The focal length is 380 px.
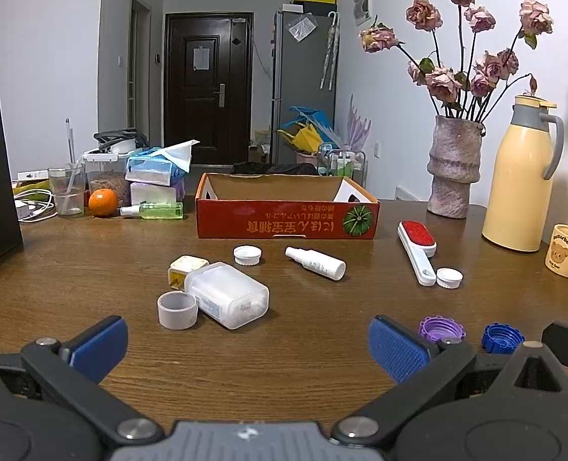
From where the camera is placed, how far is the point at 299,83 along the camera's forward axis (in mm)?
3176

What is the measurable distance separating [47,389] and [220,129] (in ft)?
16.671

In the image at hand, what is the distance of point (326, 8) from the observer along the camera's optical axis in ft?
9.834

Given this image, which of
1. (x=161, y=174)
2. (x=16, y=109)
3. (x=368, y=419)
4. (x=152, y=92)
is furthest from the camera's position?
(x=152, y=92)

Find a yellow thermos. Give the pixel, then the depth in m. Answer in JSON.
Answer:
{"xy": [522, 181], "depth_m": 0.638}

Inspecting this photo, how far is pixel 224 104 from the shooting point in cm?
478.1

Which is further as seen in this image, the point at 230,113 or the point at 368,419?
the point at 230,113

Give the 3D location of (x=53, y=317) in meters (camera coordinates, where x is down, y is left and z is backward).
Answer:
(0.106, 0.271, -0.383)

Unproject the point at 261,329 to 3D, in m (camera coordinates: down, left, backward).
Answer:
(0.110, 0.024, -0.410)

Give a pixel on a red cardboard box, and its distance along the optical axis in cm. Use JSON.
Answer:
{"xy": [286, 220], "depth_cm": 65.8}

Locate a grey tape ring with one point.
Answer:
(176, 310)

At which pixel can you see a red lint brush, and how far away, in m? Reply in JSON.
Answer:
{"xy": [417, 244], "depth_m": 0.617}

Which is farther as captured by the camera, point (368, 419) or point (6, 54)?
point (6, 54)

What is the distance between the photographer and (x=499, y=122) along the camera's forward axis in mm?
1018

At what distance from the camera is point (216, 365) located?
34.7 cm

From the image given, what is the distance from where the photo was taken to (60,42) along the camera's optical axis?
7.795 feet

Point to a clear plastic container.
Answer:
(228, 300)

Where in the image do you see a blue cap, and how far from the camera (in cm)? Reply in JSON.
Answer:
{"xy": [501, 337], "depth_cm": 38.3}

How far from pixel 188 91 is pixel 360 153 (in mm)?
3180

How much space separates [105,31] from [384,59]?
2218 millimetres

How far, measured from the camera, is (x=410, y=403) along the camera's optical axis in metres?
0.069

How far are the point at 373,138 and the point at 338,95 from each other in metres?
1.059

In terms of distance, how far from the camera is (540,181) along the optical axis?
0.620 meters
